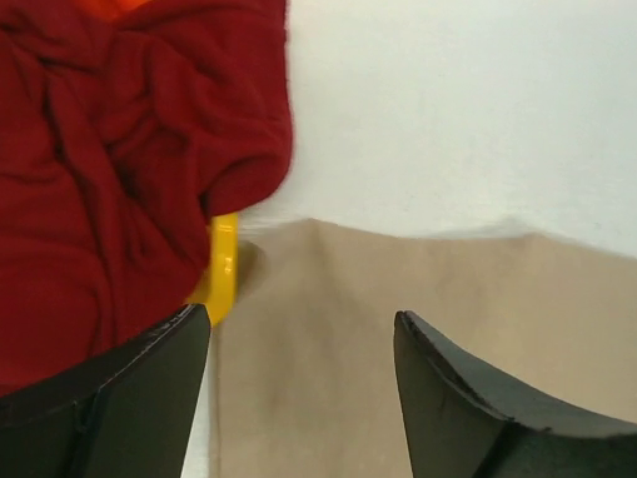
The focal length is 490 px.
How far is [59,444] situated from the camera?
0.213ft

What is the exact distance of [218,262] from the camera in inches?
9.70

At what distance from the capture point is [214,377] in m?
0.302

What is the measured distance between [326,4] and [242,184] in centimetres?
16.3

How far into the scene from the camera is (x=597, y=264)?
36.7cm

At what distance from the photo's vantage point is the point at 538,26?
371 millimetres

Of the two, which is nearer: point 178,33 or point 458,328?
point 178,33

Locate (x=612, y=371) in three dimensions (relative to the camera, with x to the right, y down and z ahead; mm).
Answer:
(221, 99, 363)

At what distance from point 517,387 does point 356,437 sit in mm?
254

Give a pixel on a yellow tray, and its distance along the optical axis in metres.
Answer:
(222, 258), 0.247 metres

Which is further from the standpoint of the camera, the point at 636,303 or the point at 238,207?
the point at 636,303

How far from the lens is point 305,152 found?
326 millimetres

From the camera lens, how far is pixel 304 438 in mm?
310

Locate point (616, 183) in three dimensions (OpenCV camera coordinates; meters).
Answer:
(0.227, -0.042, 0.376)

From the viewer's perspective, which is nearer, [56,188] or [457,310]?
[56,188]

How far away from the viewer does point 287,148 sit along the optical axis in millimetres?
259

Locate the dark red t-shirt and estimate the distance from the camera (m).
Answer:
[68, 183], 0.231 m

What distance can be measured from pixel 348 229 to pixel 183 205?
12.1cm
